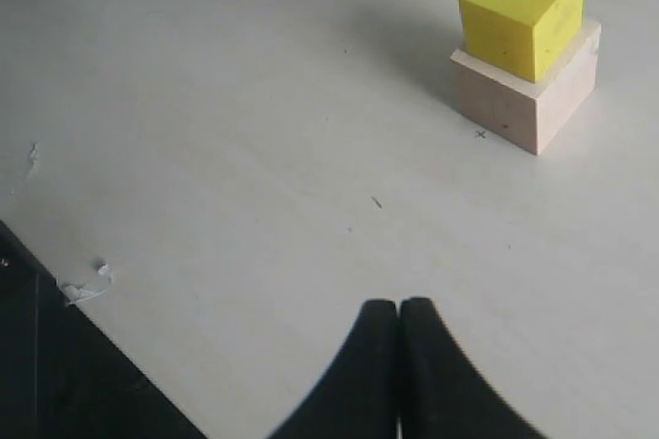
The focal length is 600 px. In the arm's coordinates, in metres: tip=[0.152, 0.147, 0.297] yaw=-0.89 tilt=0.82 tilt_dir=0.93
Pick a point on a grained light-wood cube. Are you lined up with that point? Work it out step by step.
Grained light-wood cube: pixel (517, 108)
Where the gripper would land if lowered vertically: (502, 426)
Error right in the picture ≈ 0.028 m
Error up in the picture ≈ 0.219 m
Picture right, in the arm's axes = (cos(yaw), sin(yaw)) = (cos(-0.89), sin(-0.89)) = (0.629, -0.777)
Picture up, in the arm's axes = (-sin(yaw), cos(yaw)) = (0.777, 0.629)
Move = error right * picture right + error up * picture up = 0.028 * (0.629, -0.777) + 0.219 * (0.777, 0.629) = (0.188, 0.116) m
Goal = tip + move = (0.152, 0.147) + (0.188, 0.116) = (0.340, 0.263) m
Length of the move = sqrt(0.188^2 + 0.116^2) = 0.221 m
Lined up (within 0.02 m)? 0.221 >= 0.02, so no
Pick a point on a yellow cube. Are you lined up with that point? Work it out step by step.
Yellow cube: pixel (522, 6)
Where the gripper would land if lowered vertically: (502, 426)
Error right in the picture ≈ 0.037 m
Error up in the picture ≈ 0.244 m
Picture right, in the arm's axes = (cos(yaw), sin(yaw)) = (cos(-0.89), sin(-0.89)) = (0.629, -0.777)
Picture up, in the arm's axes = (-sin(yaw), cos(yaw)) = (0.777, 0.629)
Move = error right * picture right + error up * picture up = 0.037 * (0.629, -0.777) + 0.244 * (0.777, 0.629) = (0.213, 0.125) m
Goal = tip + move = (0.152, 0.147) + (0.213, 0.125) = (0.365, 0.272) m
Length of the move = sqrt(0.213^2 + 0.125^2) = 0.247 m
Lined up (within 0.02 m)? 0.247 >= 0.02, so no
